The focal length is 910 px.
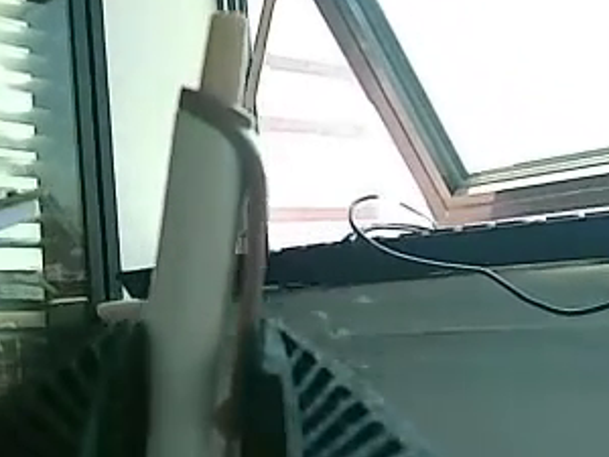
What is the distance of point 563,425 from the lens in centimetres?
50.1

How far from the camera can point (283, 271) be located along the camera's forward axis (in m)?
0.584

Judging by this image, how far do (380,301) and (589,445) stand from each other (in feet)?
0.429

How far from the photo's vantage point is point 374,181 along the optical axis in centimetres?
103.0

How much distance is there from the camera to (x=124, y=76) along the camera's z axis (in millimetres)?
815

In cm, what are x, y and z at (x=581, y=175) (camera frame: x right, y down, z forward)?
(27.8, -5.4, 94.0)

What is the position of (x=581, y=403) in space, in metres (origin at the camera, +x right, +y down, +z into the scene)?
(0.143, 0.090, 0.493)

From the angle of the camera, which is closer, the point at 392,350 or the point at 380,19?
the point at 392,350

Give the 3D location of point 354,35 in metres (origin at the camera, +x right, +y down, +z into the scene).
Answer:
(0.054, -0.208, 0.979)

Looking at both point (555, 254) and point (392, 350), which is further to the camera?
point (392, 350)

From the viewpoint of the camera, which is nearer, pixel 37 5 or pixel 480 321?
pixel 480 321

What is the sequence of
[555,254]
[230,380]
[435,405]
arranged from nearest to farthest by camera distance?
[230,380], [555,254], [435,405]

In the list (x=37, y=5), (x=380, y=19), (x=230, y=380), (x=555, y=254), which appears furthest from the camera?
(x=380, y=19)

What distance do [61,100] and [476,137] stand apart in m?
0.466

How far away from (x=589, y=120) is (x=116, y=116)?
0.468 meters

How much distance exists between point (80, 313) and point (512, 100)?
495 millimetres

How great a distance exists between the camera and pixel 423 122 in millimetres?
1025

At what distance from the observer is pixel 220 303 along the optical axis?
0.400ft

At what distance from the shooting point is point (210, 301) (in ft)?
0.399

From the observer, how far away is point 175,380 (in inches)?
4.83

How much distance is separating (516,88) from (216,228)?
0.878 m

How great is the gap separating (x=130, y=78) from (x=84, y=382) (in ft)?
2.422

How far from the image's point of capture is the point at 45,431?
101 millimetres
